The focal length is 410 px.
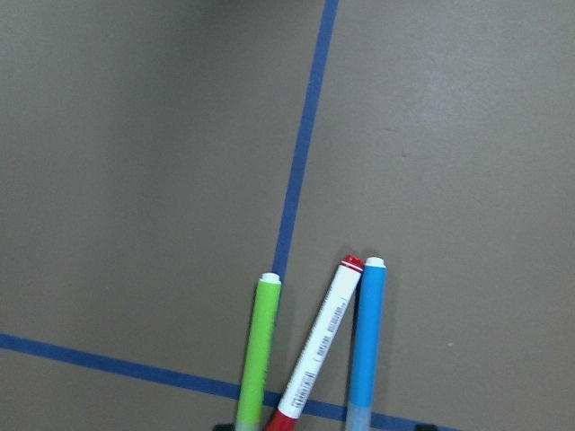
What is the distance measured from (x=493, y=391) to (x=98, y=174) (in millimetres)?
317

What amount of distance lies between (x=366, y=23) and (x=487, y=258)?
0.637 feet

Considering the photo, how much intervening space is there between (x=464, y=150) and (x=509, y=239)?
0.232 ft

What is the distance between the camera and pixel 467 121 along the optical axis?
0.993 feet

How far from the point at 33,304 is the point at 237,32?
24.9 cm

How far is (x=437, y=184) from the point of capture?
0.976 ft

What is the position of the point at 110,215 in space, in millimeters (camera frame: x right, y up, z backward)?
(-129, -1, -301)

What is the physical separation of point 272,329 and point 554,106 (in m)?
0.260

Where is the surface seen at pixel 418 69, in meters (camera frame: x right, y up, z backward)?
(0.097, 0.108, -0.308)

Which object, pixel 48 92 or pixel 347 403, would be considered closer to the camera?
pixel 347 403

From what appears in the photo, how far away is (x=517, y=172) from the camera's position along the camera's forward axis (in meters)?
0.297

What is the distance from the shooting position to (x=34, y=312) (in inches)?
11.56

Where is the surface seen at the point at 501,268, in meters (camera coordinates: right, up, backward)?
(0.150, -0.038, -0.289)

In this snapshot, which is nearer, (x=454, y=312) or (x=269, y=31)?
(x=454, y=312)

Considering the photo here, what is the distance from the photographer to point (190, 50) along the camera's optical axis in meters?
0.314

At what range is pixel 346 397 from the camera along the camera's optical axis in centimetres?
28.2

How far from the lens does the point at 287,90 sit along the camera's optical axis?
1.013 ft

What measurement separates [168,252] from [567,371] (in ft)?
0.942

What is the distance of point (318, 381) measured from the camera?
0.932 ft

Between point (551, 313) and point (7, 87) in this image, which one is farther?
point (7, 87)

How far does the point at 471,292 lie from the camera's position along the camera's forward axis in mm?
288
